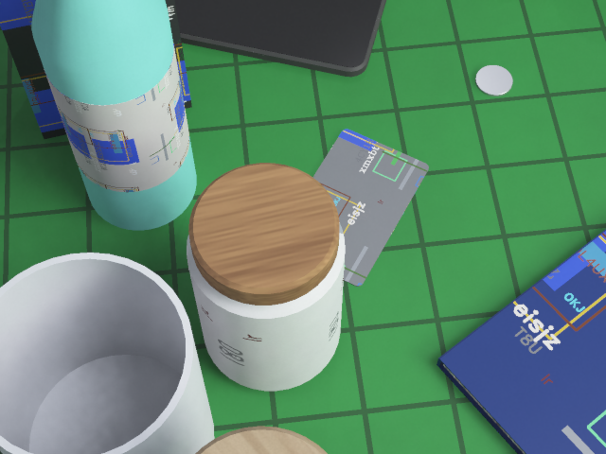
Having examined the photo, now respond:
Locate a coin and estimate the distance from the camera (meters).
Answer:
(493, 80), 0.629 meters

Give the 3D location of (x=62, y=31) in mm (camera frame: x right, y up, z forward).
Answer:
(-101, 82, 453)

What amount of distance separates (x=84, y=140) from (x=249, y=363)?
131mm

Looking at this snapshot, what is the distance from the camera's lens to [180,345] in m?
0.493

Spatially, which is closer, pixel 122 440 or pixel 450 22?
pixel 122 440

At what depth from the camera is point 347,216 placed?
1.923 feet

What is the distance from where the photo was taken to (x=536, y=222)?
0.584 meters

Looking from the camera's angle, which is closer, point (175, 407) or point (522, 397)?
point (175, 407)

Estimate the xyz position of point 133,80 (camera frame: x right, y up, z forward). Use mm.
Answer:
(-74, 64, 474)

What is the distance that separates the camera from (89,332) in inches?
20.29

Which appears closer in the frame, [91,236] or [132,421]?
[132,421]

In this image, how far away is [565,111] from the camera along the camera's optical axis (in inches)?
24.42

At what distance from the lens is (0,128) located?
0.617 meters

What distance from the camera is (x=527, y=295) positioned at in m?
0.552

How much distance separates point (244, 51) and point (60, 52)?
0.191 metres

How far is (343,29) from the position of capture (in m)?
0.640

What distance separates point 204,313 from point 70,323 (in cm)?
6.6

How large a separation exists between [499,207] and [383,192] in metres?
0.064
